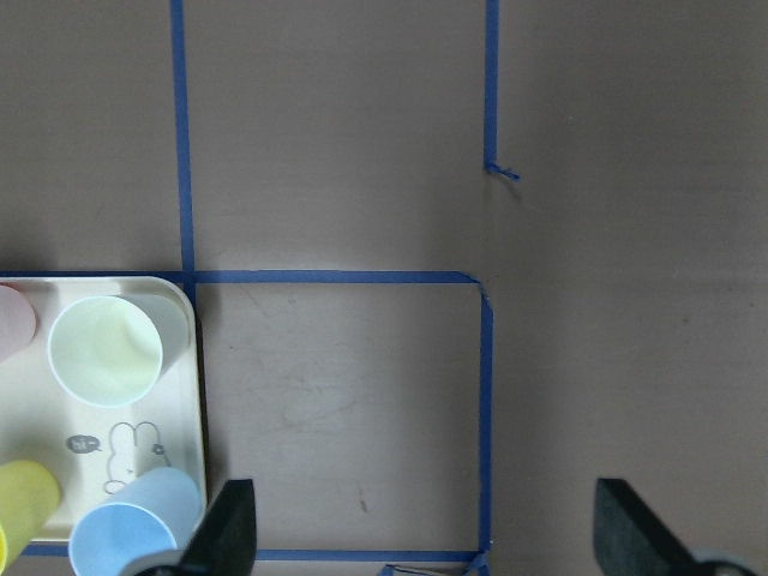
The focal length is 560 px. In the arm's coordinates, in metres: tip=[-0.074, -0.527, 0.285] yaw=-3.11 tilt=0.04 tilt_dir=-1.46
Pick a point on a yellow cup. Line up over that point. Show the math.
Yellow cup: pixel (30, 497)
Where the gripper would land: (406, 334)
Offset right in the picture ≈ -0.296 m
Offset up in the picture ≈ -0.116 m
Picture right, in the arm's axes = (cos(yaw), sin(yaw)) = (cos(-3.11), sin(-3.11)) = (-1.000, -0.032)
Picture up, in the arm's axes = (-sin(yaw), cos(yaw)) = (0.032, -1.000)
Move = offset right · picture right + offset up · picture up = -0.296 · (-1.000, -0.032) + (-0.116) · (0.032, -1.000) = (0.292, 0.125) m
Goal = tip + move = (-0.074, -0.527) + (0.292, 0.125) = (0.218, -0.402) m
Length of the move = √(0.292² + 0.125²) = 0.318 m
Already lined up (within 0.02 m)? 0.318 ≥ 0.02, so no
